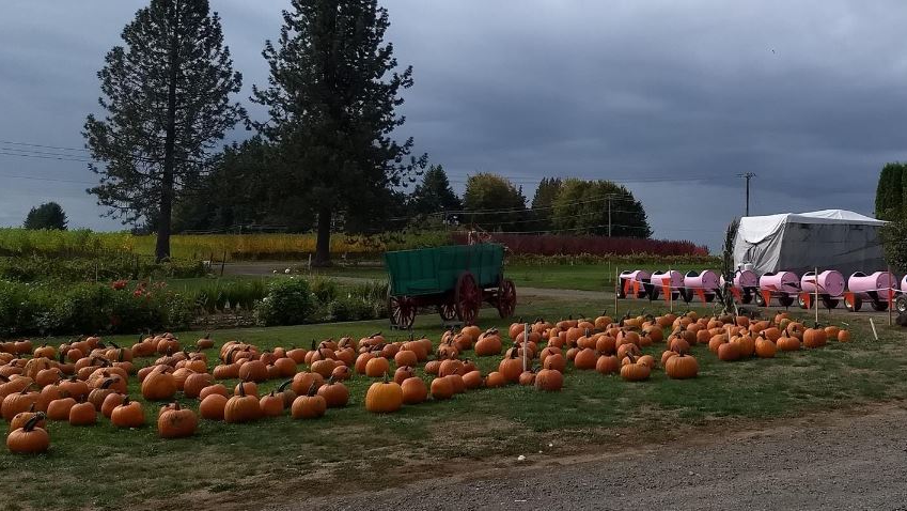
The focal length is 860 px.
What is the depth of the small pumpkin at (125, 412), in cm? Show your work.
Edges: (110, 414), (144, 414)
Real span ~ 31.9 cm
Span in pixels = 144 - 110 = 34 px
Distance = focal length * real span / span in pixels = 860 * 31.9 / 34 = 806.9 cm
